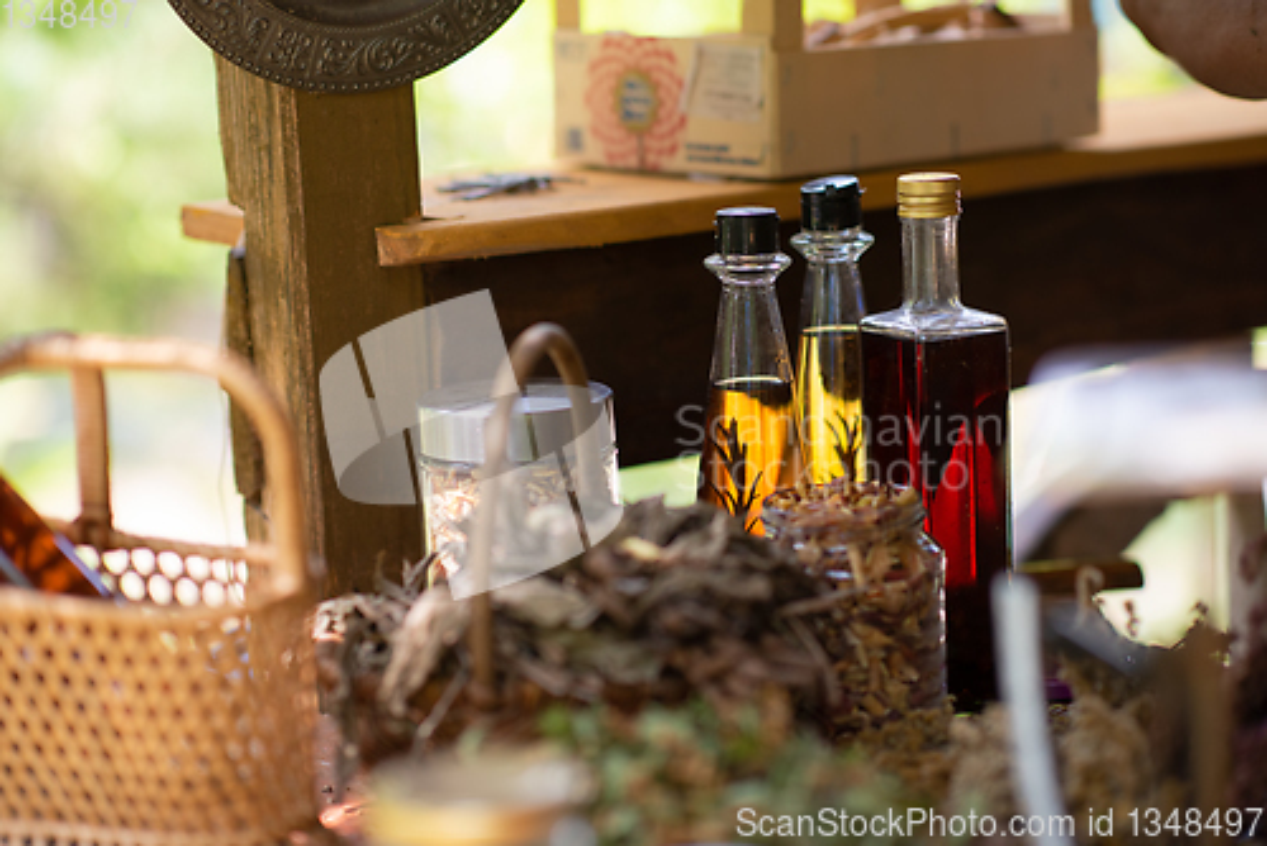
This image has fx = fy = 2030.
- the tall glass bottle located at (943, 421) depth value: 107.0 centimeters
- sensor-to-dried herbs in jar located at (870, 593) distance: 100.0 centimeters
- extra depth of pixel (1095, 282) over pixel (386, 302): 35.0 centimeters
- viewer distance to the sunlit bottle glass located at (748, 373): 110.9 centimeters
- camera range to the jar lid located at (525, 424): 105.6 centimeters
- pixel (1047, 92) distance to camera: 144.3 centimeters
